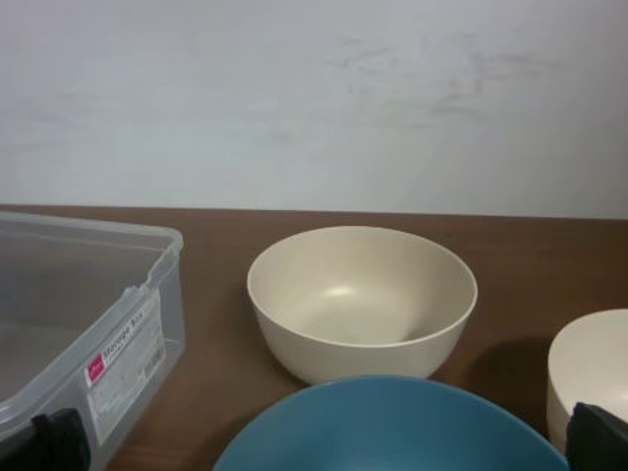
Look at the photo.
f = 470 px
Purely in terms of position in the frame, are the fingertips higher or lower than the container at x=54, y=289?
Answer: lower
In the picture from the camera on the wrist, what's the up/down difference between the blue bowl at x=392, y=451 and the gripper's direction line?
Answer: down 13.5 cm
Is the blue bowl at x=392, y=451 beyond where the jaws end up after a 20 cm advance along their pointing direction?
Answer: nope
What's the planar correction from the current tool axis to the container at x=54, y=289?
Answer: left 21.1 cm / down 10.7 cm
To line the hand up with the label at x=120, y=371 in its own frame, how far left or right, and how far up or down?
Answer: left 11.2 cm / down 9.7 cm
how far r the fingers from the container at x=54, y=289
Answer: 35.3 cm
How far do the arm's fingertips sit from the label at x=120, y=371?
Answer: 20.7 cm
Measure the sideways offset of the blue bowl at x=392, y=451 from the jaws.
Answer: right 4.3 cm
